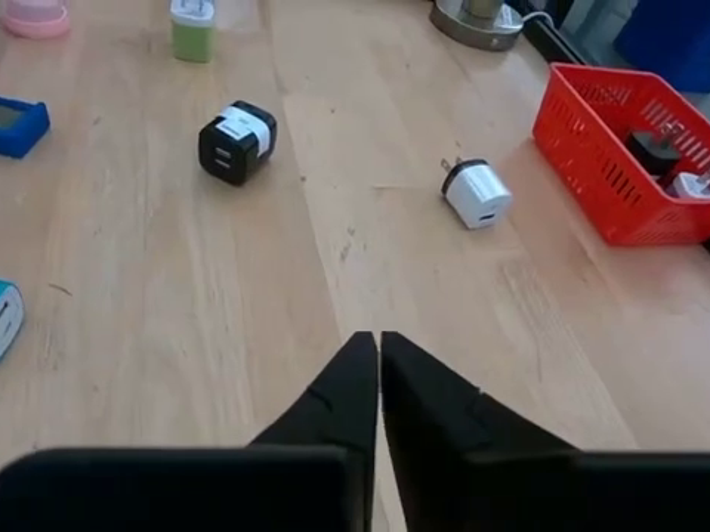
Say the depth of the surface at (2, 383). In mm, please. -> approx. 185 mm
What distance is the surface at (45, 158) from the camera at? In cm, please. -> approx. 26 cm
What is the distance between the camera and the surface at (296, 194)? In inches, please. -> approx. 12 in
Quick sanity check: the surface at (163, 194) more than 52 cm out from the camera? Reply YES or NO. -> NO
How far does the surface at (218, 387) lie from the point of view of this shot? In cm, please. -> approx. 21 cm
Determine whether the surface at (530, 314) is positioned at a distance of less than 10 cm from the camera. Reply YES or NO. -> NO
